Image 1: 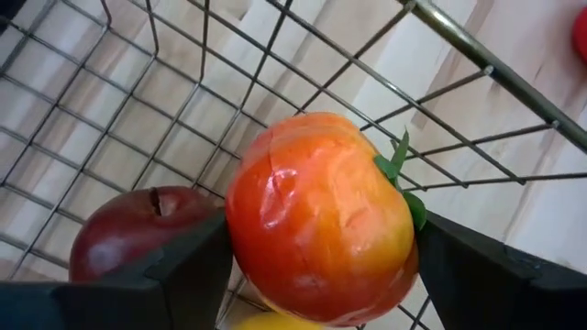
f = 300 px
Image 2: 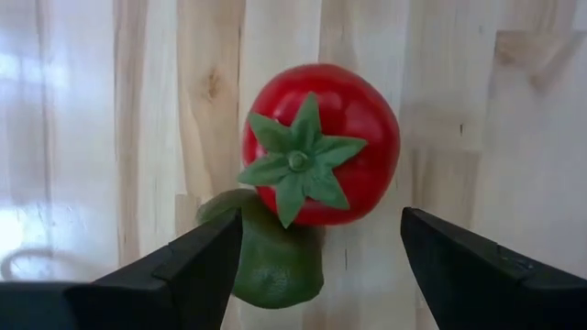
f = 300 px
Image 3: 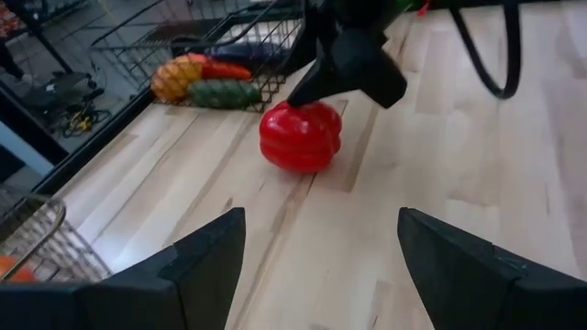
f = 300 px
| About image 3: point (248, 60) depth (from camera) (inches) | 19.7 |
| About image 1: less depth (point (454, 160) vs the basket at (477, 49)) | basket at (477, 49) |
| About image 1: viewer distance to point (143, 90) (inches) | 6.8 |
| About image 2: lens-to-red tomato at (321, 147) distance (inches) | 4.2 |
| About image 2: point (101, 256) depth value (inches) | 8.1 |
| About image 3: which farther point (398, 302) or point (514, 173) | point (514, 173) |
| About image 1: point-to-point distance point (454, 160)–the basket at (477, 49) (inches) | 6.3 |
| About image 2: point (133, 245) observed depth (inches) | 7.9 |
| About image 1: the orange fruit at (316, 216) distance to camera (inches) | 3.1 |
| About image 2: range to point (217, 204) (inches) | 6.1 |
